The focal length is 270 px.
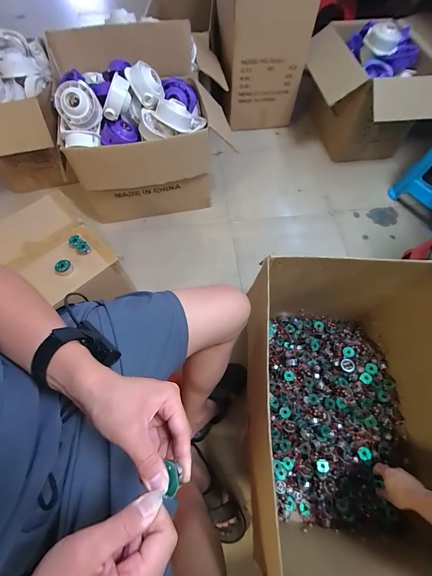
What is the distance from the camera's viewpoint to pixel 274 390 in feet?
2.87

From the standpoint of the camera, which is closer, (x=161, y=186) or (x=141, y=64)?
(x=141, y=64)

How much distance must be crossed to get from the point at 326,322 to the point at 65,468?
89.6 centimetres

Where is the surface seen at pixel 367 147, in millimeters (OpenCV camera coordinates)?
(837, -775, 1487)

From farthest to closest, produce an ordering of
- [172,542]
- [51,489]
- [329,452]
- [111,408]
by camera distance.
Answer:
1. [329,452]
2. [51,489]
3. [111,408]
4. [172,542]

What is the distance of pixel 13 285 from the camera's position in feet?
1.08

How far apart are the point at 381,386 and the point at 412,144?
1.37 meters

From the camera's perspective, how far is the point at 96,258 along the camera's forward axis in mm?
724

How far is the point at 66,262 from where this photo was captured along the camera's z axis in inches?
27.51

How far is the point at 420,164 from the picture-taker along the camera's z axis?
1253 millimetres

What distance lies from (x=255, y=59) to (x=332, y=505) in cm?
189.5

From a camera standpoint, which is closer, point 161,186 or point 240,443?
point 240,443

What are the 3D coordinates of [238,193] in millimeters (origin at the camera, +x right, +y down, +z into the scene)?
(127, -522, 1494)

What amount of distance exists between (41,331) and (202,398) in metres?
0.48

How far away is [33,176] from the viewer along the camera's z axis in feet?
4.32

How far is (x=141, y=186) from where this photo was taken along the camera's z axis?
1.08 m

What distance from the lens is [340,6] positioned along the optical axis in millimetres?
1891

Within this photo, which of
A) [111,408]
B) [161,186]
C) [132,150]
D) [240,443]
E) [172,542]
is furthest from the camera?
[161,186]

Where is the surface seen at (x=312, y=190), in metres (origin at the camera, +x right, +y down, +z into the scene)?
(0.514, -0.522, 1.441)

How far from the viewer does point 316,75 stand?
1417 mm

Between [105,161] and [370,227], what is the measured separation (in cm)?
123.9

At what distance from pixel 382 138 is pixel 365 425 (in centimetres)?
141.5

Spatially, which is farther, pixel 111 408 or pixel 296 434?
pixel 296 434
